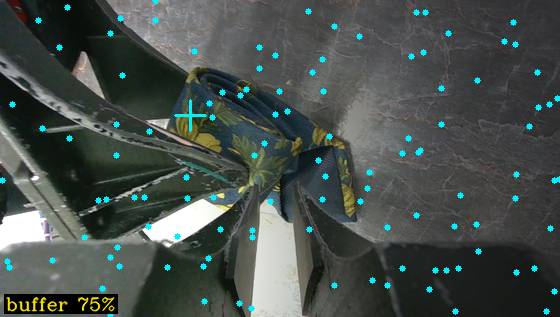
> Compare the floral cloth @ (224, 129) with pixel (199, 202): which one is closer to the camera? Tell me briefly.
the floral cloth @ (224, 129)
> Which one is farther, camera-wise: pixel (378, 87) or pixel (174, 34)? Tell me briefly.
Pixel (174, 34), I'd say.
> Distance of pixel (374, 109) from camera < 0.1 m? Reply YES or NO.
NO.
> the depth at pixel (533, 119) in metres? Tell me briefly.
About 0.139 m.
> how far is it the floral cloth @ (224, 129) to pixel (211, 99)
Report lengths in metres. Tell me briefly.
About 0.018 m.
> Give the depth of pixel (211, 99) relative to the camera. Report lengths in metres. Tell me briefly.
About 0.155 m from the camera.
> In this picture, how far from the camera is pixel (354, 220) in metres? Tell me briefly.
Its depth is about 0.185 m.
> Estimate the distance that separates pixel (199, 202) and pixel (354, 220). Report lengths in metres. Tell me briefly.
About 0.142 m.
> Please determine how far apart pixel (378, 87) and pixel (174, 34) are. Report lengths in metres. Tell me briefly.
They're about 0.188 m apart.
